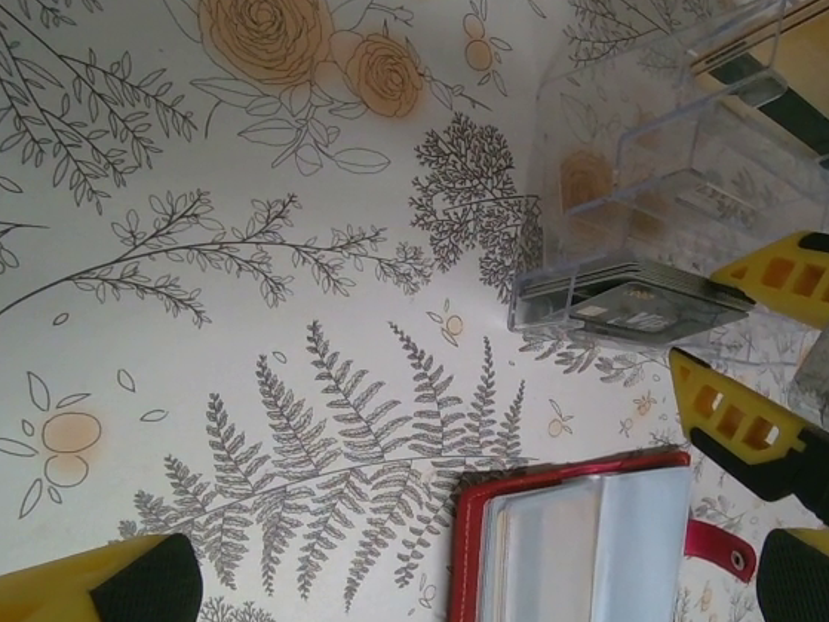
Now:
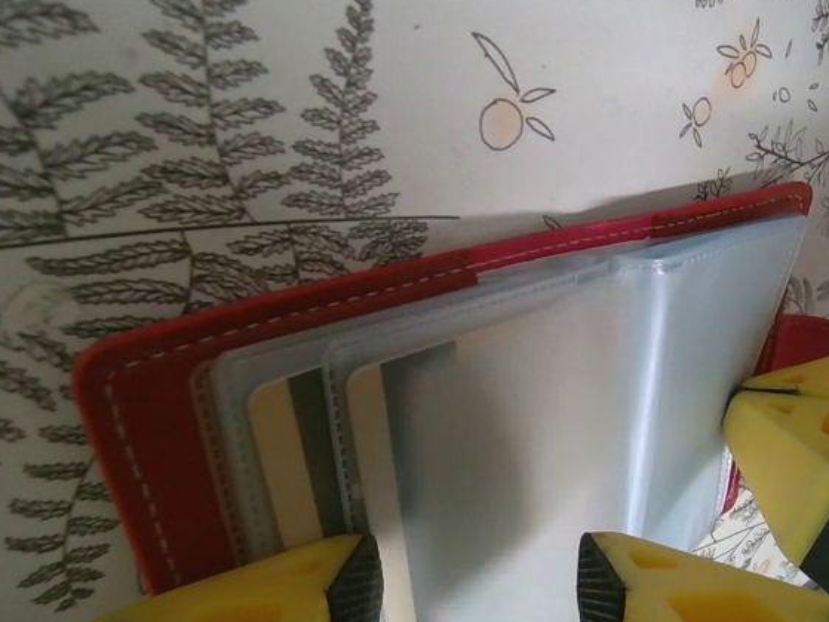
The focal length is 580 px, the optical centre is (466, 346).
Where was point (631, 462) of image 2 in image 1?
[600, 582]
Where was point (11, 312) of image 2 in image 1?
[423, 476]
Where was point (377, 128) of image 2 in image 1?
[519, 428]
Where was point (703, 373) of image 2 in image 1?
[633, 541]
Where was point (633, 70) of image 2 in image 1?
[601, 409]
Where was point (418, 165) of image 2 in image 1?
[529, 440]
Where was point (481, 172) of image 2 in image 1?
[547, 444]
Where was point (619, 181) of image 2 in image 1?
[595, 450]
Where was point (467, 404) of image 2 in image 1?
[538, 531]
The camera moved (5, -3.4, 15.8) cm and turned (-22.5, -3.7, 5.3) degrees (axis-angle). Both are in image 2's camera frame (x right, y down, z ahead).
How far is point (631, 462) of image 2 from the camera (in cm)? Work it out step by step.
Match in image 1: (600, 582)
Lens distortion: small
Without the rotation = (600, 582) rotated by (22.5, 3.7, -5.3) degrees = (639, 330)
Shift in y = 330 - 462 = -132 px
Pixels from centre = 330 - 346 = -16 px
Depth = (focal length × move down - pixels from centre × move ahead) / shift = (580 × (-3.4) - (-16) × 15.8) / (-132) = (-1972 - (-252.8)) / (-132) = -1719.2 / (-132) = 13.0 cm
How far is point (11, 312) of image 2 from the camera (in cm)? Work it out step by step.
Match in image 1: (423, 476)
Lens distortion: small
Without the rotation = (423, 476) rotated by (22.5, 3.7, -5.3) degrees = (463, 247)
Shift in x = 463 - 11 = 452 px
Pixels from centre = 463 - 466 = -3 px
Depth = (focal length × move right - pixels from centre × move ahead) / shift = (580 × 5 - (-3) × 15.8) / 452 = (2900 - (-47.4)) / 452 = 2947.4 / 452 = 6.5 cm
